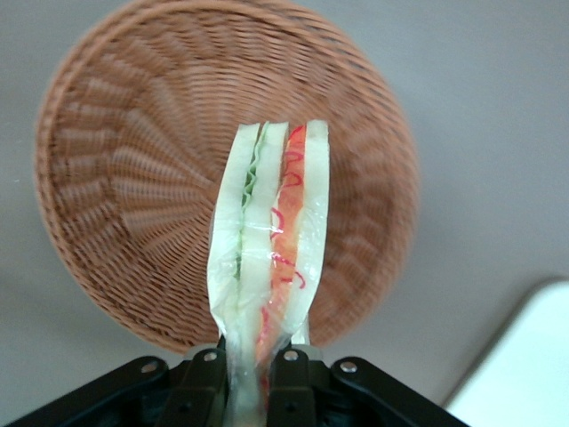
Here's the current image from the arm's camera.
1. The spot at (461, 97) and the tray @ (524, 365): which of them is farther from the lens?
The tray @ (524, 365).
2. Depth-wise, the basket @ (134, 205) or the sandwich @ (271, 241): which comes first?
The sandwich.
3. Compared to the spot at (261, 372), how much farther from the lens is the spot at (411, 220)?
5.2 inches.
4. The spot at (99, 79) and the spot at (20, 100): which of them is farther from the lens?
The spot at (20, 100).
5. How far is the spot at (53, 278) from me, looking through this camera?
14.1 inches.
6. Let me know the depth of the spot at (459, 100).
10.9 inches.
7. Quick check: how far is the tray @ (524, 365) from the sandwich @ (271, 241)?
13.9 inches.
